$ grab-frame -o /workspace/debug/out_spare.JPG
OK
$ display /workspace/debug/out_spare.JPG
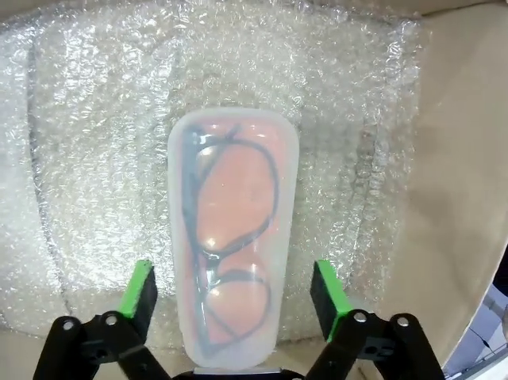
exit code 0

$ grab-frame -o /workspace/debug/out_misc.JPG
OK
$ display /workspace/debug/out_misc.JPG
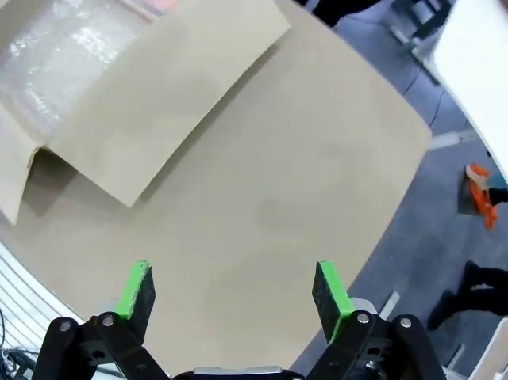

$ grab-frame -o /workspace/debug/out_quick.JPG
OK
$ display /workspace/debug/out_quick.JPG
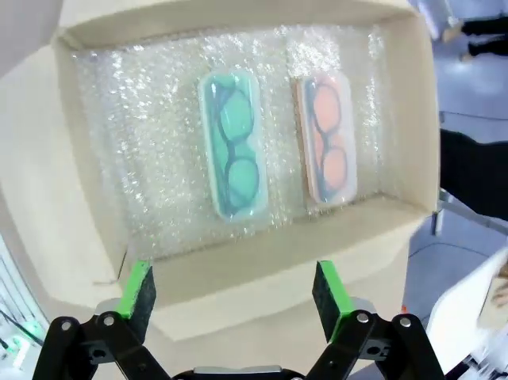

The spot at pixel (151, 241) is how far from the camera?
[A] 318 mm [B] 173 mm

[A] 318 mm

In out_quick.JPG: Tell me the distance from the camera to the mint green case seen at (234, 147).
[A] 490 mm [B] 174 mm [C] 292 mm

[C] 292 mm

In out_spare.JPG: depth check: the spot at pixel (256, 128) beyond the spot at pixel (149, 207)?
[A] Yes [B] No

[B] No

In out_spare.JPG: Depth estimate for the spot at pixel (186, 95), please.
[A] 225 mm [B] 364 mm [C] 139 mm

[C] 139 mm

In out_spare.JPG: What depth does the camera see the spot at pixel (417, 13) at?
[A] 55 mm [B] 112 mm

[B] 112 mm

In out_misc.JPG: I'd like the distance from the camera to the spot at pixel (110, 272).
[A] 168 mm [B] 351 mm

[B] 351 mm

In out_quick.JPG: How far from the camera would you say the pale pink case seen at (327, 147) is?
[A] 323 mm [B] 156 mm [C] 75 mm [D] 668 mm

[A] 323 mm

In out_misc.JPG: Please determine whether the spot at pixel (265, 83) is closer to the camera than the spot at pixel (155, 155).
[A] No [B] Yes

[A] No

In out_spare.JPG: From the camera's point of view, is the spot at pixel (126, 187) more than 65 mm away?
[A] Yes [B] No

[A] Yes

